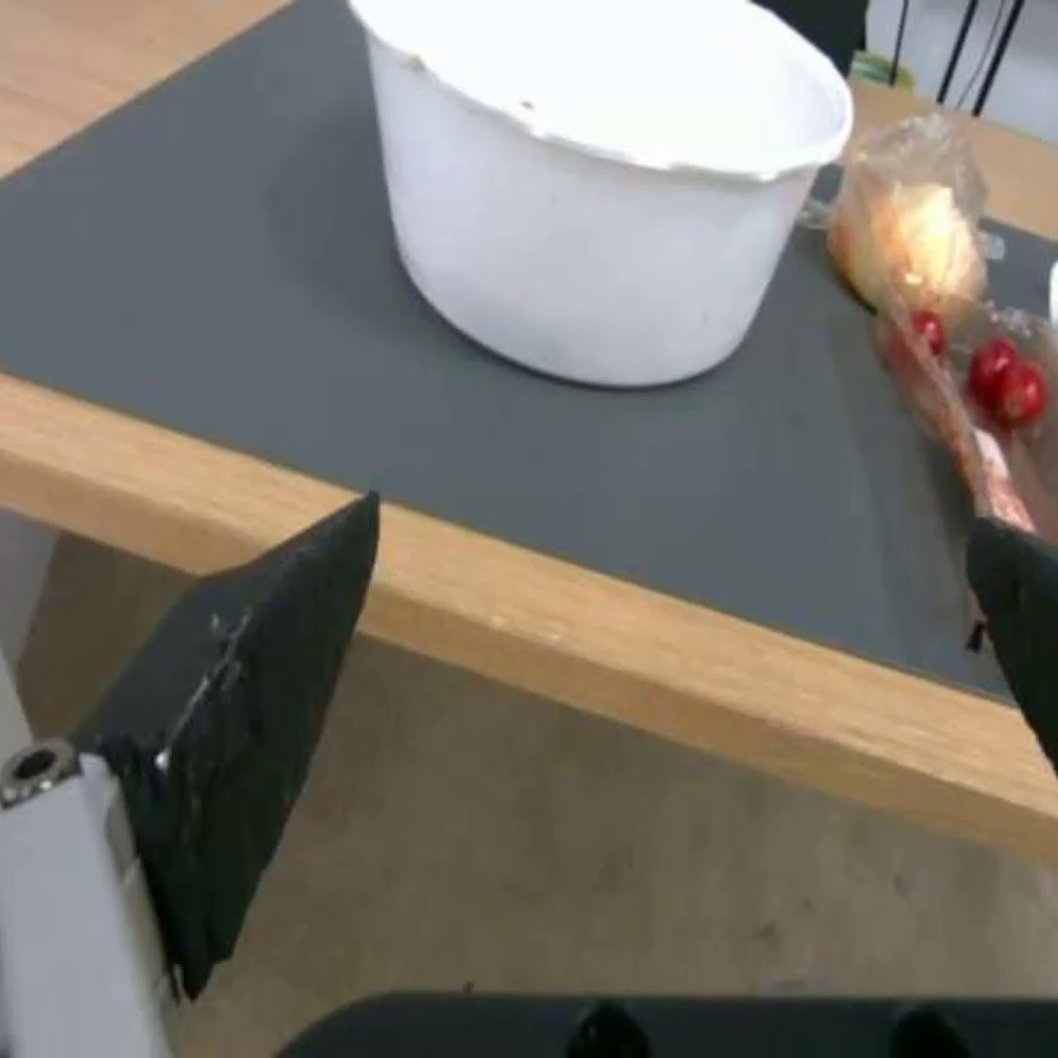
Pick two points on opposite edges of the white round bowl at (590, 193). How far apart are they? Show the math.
Real size ≈ 17.4 cm
Opposite edges: (388, 193), (805, 193)
Size in the image = 805 − 388 = 417 px
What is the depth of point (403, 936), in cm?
92.3
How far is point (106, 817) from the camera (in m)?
0.066
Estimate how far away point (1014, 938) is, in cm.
107.4
